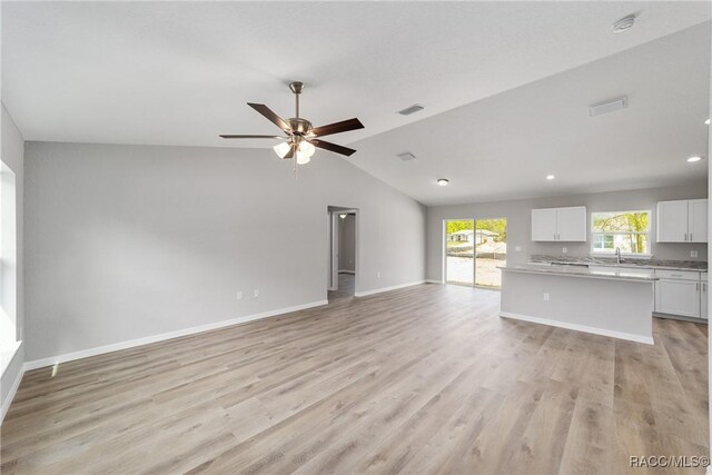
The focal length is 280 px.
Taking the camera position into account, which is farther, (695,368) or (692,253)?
(692,253)

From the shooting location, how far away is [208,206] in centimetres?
429

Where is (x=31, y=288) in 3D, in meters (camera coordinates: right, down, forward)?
(-3.49, 0.55, 3.05)

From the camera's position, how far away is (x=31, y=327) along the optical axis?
3062 mm

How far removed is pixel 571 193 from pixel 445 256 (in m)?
3.48

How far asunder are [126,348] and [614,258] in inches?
338

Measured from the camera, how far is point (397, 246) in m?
7.80

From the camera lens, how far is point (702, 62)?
2.60 meters

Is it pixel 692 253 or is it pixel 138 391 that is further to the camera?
pixel 692 253

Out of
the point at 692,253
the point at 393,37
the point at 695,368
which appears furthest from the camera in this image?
the point at 692,253

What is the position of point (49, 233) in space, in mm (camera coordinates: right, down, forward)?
(-3389, -49, 3141)

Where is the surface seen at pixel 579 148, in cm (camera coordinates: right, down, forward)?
(349, -139, 444)

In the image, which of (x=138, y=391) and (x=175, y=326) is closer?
(x=138, y=391)

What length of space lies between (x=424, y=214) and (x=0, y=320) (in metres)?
8.42

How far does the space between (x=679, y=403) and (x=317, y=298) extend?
487 centimetres

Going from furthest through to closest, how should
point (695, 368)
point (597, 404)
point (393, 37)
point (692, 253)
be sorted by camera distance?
point (692, 253) > point (695, 368) > point (597, 404) > point (393, 37)

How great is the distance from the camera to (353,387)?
105 inches

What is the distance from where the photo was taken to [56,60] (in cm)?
180

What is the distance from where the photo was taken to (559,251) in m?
6.56

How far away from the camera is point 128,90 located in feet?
7.41

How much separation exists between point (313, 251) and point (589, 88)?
15.3 feet

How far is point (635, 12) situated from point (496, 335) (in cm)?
362

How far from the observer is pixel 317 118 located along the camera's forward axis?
130 inches
